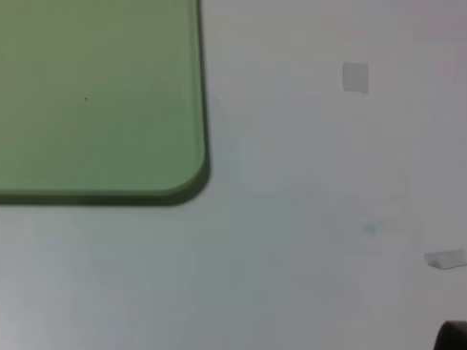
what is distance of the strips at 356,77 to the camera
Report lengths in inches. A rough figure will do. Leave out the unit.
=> 18
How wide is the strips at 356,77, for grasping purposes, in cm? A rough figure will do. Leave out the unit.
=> 2
